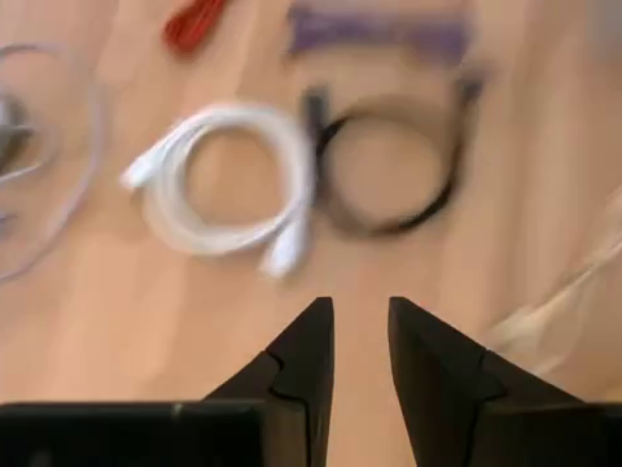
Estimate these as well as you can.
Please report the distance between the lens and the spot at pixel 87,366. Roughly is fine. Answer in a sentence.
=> In this image, the depth of the spot at pixel 87,366 is roughly 13 in.
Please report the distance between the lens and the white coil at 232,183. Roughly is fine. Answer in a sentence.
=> In this image, the depth of the white coil at 232,183 is roughly 14 in.
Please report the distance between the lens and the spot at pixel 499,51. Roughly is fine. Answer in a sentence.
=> In this image, the depth of the spot at pixel 499,51 is roughly 14 in.
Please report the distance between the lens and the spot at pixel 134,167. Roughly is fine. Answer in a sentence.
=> In this image, the depth of the spot at pixel 134,167 is roughly 14 in.
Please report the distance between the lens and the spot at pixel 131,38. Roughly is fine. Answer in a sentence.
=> In this image, the depth of the spot at pixel 131,38 is roughly 16 in.
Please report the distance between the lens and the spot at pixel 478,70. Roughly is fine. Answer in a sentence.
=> In this image, the depth of the spot at pixel 478,70 is roughly 14 in.
